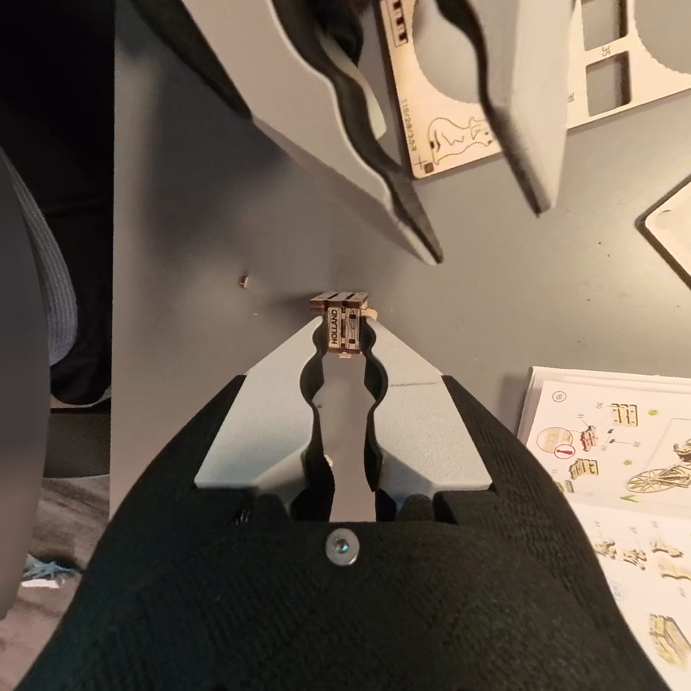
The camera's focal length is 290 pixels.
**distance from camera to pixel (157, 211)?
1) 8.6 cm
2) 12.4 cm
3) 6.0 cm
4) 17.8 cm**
4)

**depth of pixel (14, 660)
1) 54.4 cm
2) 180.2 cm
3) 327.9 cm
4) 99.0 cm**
2)

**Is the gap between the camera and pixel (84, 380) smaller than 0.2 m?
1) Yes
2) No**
2)

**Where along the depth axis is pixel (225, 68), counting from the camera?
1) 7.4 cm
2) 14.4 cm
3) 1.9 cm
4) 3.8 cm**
1)

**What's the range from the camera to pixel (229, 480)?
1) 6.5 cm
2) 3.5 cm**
1)

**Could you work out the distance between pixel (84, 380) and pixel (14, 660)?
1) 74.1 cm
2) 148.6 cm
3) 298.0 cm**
3)

